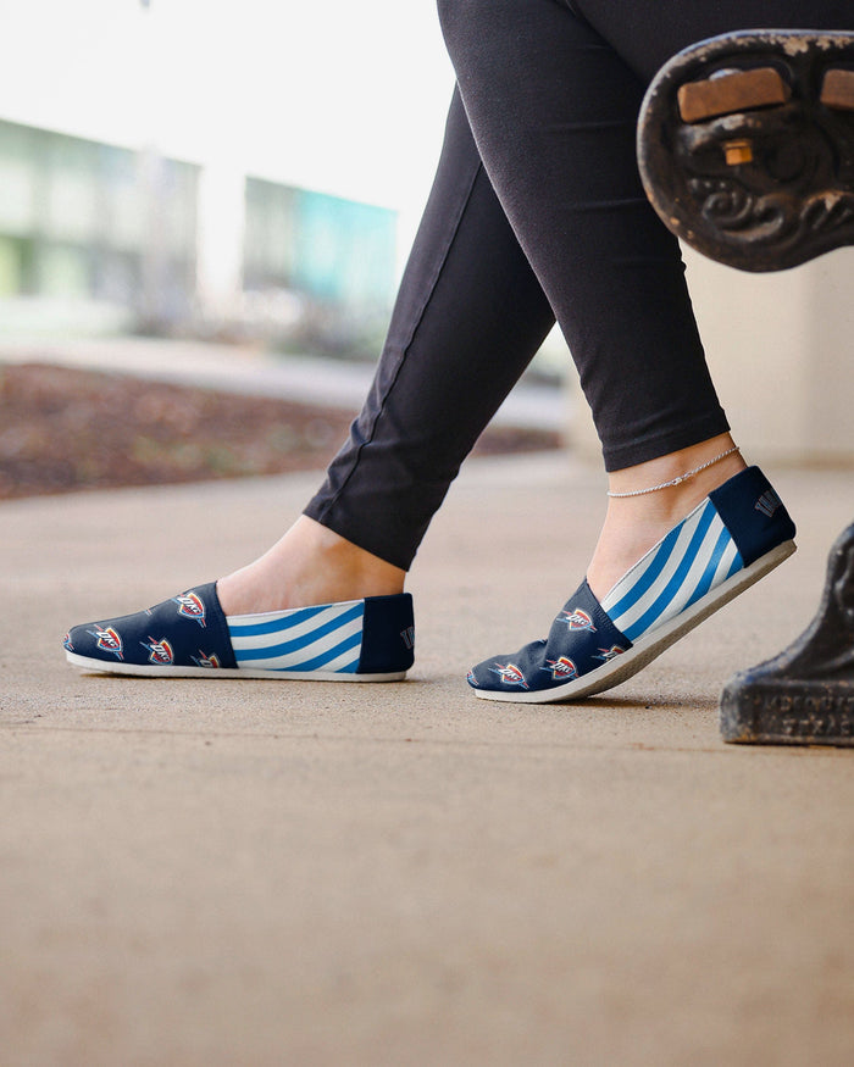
Range to the spot at x=600, y=856? [metres] Answer in JSON. -> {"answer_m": 0.99}
distance from camera to the canvas slip-on shoe at pixel x=251, y=642? [metres] Answer in JSON. -> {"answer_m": 1.42}
For the log: distance between the spot at x=809, y=53 and the silver anklet chain at pixel x=680, y=477? [metres] Answer in JSON. -> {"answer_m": 0.29}
I'd like the distance from the camera to the white rubber sole at pixel x=216, y=672. [metres] Answer in JSON. -> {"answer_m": 1.43}
What is the depth value of the spot at x=691, y=424? [metres] Answer in JSON. -> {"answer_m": 1.26}
what is distance of the silver anklet chain at pixel x=680, y=477 to the camera
[metres] Answer in JSON. -> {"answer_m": 1.27}
